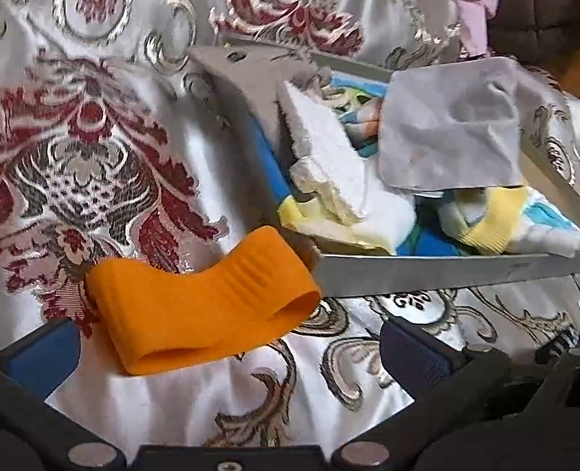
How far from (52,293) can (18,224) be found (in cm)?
3.7

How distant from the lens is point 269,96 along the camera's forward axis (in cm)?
27.3

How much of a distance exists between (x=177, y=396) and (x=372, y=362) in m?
0.10

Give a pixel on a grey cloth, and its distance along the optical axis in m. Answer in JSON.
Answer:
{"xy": [449, 129], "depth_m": 0.283}

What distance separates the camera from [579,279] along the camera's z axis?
35.4 cm

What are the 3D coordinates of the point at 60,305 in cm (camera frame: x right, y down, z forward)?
(-8.1, 2.6, 15.0)

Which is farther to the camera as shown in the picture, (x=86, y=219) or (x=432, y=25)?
(x=432, y=25)

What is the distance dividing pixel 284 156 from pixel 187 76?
0.459ft

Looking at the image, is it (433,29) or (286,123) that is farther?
(433,29)

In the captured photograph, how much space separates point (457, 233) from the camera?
30.8 centimetres

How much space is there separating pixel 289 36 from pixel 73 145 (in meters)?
0.28

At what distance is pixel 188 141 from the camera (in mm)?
286

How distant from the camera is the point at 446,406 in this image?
0.08 metres

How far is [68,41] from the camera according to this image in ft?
0.92

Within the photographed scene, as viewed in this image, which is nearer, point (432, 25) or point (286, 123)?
point (286, 123)

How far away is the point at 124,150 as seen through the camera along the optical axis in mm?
213

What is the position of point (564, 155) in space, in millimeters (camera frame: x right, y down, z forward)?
(320, -86, 464)

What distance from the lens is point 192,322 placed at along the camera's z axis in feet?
0.54

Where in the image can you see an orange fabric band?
(200, 309)
